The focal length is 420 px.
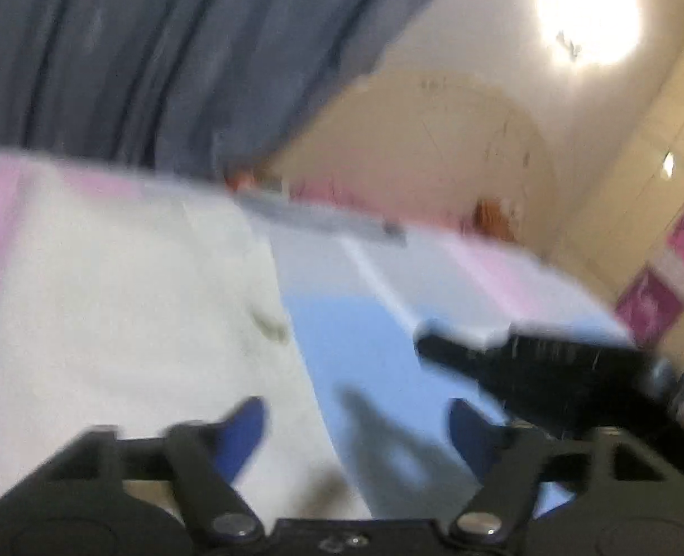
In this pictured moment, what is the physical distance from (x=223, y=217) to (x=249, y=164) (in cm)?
88.6

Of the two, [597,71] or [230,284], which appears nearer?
[230,284]

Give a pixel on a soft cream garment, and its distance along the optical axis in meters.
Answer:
(134, 341), 0.219 meters

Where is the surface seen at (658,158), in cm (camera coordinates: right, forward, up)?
(200.0, 201.6, 81.4)

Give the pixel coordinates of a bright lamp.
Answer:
[586,12]

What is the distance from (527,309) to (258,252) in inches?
16.19

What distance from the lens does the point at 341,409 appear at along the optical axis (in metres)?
0.260

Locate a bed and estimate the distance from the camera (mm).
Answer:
[368, 330], 345 mm

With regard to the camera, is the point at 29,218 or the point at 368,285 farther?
the point at 368,285

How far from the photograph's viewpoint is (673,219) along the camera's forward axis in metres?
1.932

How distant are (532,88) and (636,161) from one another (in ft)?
3.798

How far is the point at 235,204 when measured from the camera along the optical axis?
16.20 inches

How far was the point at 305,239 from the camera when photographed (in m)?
0.420

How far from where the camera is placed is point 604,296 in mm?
2251

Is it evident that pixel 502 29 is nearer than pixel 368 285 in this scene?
No

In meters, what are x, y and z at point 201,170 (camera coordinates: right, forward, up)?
(-0.411, 1.149, 0.319)

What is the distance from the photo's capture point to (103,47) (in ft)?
2.797

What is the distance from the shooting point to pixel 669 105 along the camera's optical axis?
1.933 meters

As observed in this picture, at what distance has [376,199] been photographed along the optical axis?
1.639 meters

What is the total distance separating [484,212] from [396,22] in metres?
1.064
